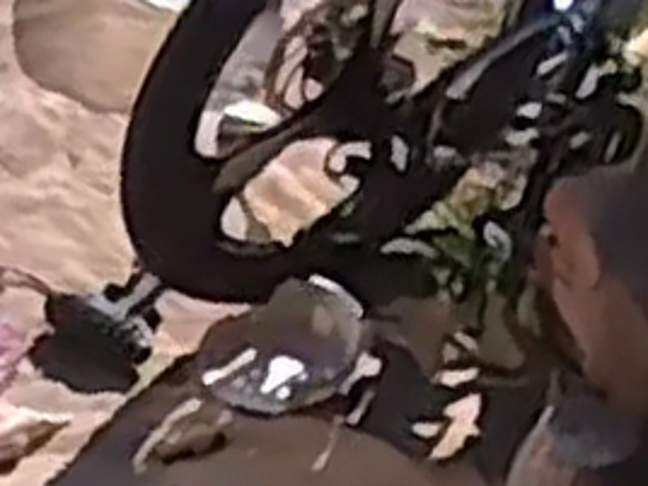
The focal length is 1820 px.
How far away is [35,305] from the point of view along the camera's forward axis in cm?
187.3

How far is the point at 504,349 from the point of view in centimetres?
187.8

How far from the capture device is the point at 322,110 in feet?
5.763

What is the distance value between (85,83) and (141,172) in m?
0.502

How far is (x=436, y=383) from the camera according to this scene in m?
1.840

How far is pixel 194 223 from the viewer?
5.679 feet

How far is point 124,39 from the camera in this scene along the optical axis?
2.175 metres

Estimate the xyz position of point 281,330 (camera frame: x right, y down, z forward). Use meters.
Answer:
(-0.044, 0.090, 1.874)

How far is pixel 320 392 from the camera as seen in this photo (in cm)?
182.7

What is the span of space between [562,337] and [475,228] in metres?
0.215

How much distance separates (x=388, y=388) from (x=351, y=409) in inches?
1.99

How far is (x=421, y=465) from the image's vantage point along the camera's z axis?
1708 millimetres

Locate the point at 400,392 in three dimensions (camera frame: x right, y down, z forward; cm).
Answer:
(7.7, 15.1, 182.2)

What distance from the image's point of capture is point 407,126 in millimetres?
1767

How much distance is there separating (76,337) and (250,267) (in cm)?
19.4

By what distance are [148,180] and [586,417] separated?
0.457 m

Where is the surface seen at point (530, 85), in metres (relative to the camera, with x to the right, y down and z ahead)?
(0.220, -0.167, 1.948)
